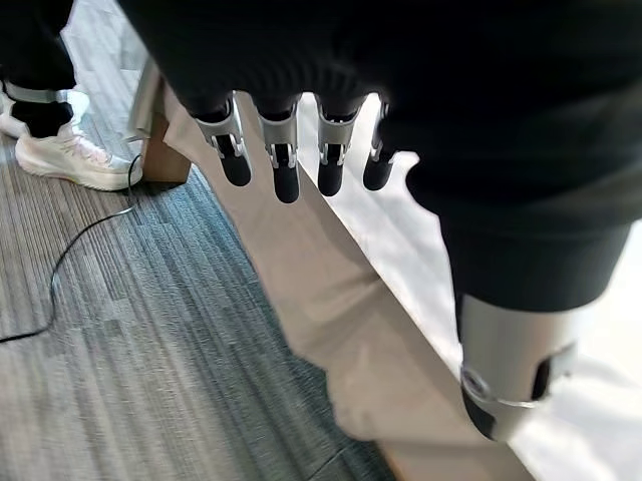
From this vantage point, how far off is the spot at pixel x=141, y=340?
The camera depth at the spot at pixel x=141, y=340 is 60.5 cm.
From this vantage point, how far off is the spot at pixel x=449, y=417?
The camera depth at the spot at pixel x=449, y=417 is 29.2 cm.
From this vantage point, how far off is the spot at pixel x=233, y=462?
The camera depth at the spot at pixel x=233, y=462 is 53.6 cm.
